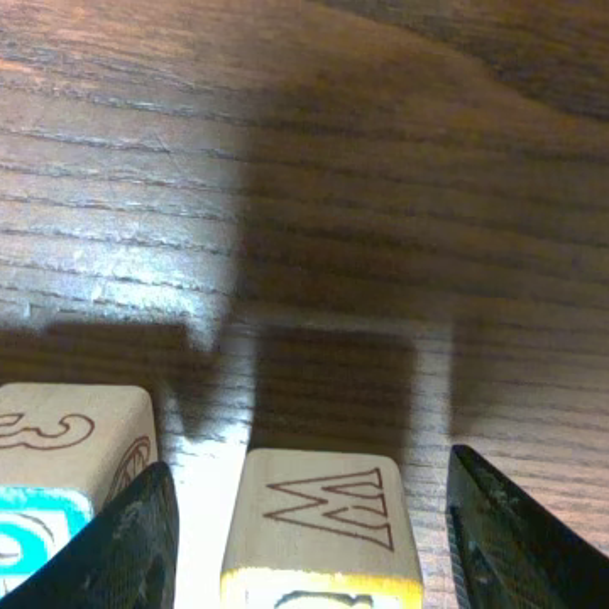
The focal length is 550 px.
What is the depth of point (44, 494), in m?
0.08
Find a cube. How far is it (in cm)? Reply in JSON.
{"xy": [322, 535], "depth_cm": 8.5}
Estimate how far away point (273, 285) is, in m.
0.10
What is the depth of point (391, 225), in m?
0.09
